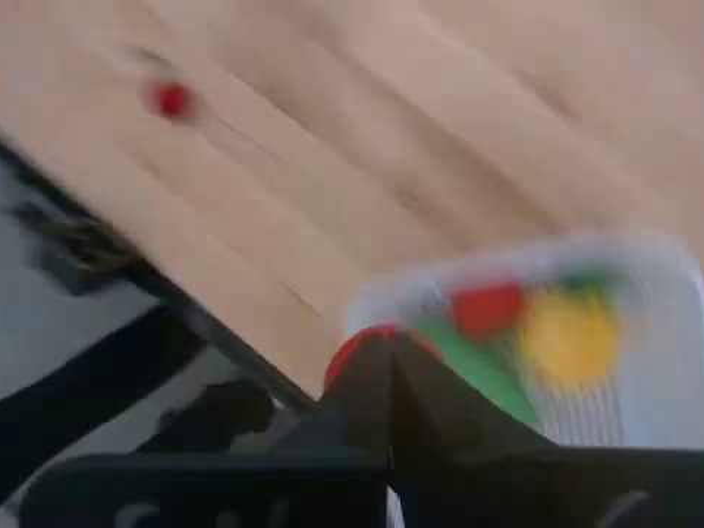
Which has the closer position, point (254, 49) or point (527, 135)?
point (527, 135)

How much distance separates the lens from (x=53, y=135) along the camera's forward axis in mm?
349

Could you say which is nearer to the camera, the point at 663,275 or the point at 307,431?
the point at 307,431

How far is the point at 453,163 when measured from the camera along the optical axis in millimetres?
280

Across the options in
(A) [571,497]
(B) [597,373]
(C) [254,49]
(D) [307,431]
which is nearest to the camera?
(A) [571,497]

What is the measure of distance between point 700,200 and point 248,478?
0.965 ft

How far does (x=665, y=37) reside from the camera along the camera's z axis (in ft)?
0.783

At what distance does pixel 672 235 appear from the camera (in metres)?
0.259

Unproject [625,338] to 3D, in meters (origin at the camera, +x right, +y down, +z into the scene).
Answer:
(0.145, 0.039, 0.252)

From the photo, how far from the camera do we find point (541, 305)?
0.810 ft

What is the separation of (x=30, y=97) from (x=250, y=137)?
18.4cm

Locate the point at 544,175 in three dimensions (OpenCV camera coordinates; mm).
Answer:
(109, -50, 269)

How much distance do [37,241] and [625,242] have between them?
36.6cm

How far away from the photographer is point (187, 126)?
318 millimetres

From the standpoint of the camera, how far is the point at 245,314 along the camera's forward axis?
342mm

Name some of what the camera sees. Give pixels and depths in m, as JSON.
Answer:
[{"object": "tupperware", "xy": [700, 365], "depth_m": 0.229}]

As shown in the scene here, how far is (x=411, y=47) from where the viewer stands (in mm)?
271

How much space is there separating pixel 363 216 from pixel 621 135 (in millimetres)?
150
